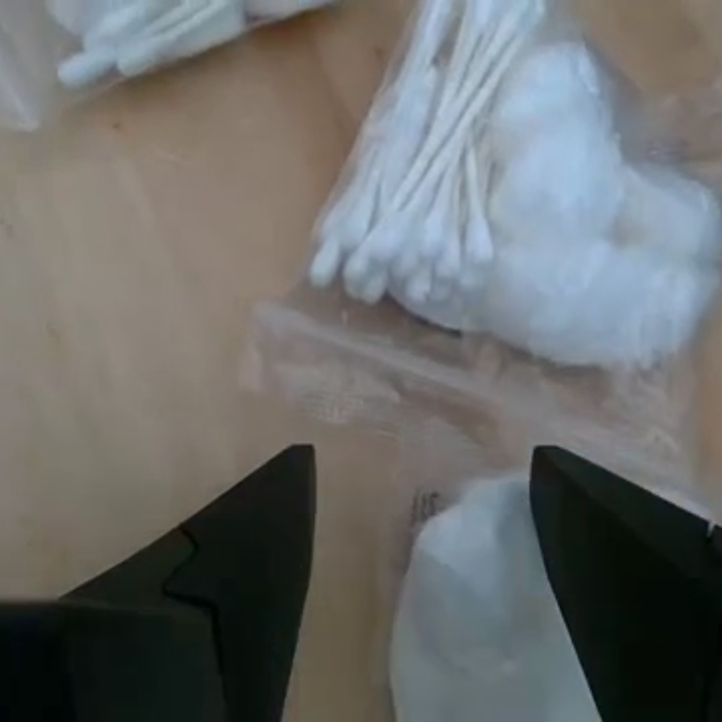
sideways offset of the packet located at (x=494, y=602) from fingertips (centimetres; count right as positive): 1
